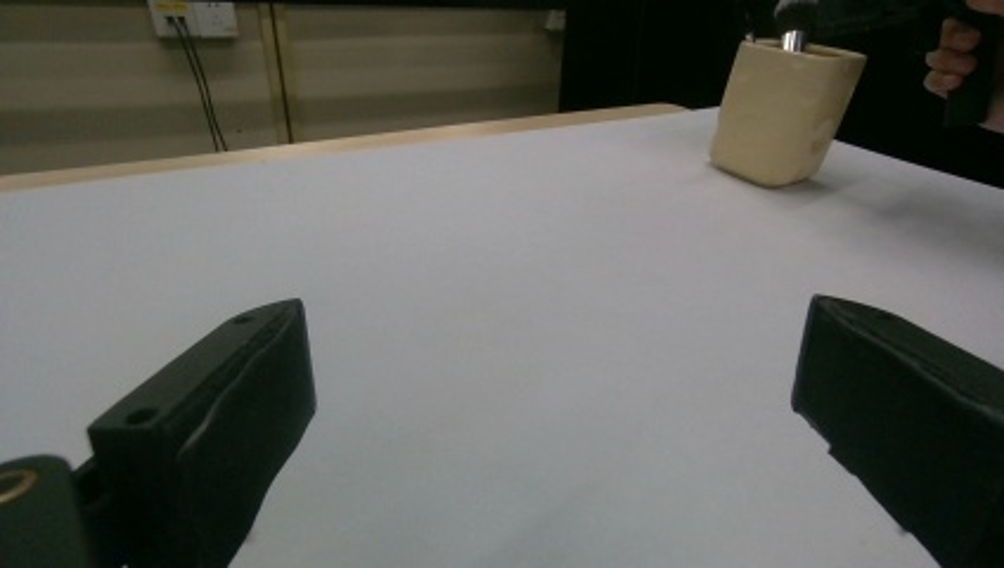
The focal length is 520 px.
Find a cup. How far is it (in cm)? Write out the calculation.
Position in the image: (784, 112)
Endpoints: (725, 89), (836, 129)
Span in the image = √((836 − 725)² + (129 − 89)²) = 118 px
True span ≈ 9.9 cm
Distance from the camera = focal length × true span ÷ span in the image = 520 × 9.9 ÷ 118 = 43.6 cm
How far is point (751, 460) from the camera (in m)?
0.202
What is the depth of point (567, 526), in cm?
17.3
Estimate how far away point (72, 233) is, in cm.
29.9
